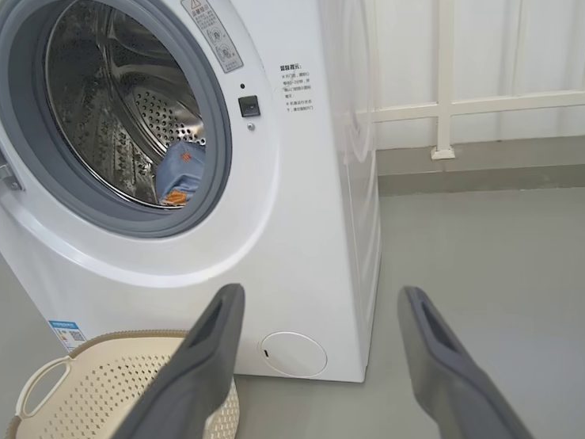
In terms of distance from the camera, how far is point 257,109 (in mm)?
443

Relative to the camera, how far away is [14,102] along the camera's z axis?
1.740ft

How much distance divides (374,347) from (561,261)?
18.03 inches

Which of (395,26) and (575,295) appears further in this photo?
(395,26)

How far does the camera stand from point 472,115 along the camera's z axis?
123.3cm

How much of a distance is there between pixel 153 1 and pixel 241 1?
109mm

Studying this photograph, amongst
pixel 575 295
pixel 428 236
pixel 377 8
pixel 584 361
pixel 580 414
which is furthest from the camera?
pixel 377 8

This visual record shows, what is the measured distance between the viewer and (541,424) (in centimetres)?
50.2

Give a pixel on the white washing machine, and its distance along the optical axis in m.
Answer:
[310,210], 0.468 m

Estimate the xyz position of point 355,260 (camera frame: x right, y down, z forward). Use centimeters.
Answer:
(8.9, 5.7, 53.3)

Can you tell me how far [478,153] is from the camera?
1199 mm

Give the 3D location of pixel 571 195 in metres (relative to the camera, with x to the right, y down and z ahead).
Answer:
(0.758, -0.066, 1.008)

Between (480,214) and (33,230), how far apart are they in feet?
3.266

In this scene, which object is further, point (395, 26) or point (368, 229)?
point (395, 26)

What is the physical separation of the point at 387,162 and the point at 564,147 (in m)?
0.528

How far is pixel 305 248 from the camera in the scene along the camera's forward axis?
0.497 m

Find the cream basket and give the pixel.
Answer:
(119, 408)

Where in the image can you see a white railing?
[556,99]

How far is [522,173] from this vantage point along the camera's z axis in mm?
1069

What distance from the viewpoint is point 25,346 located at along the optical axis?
864 mm
